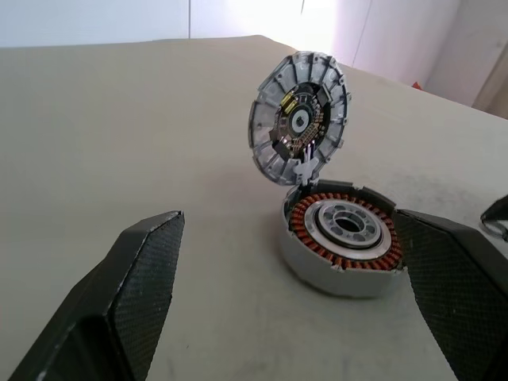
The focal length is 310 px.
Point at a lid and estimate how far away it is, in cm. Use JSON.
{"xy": [298, 111], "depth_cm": 20.4}
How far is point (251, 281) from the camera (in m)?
0.187
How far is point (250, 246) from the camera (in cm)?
21.0
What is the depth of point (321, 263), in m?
0.173
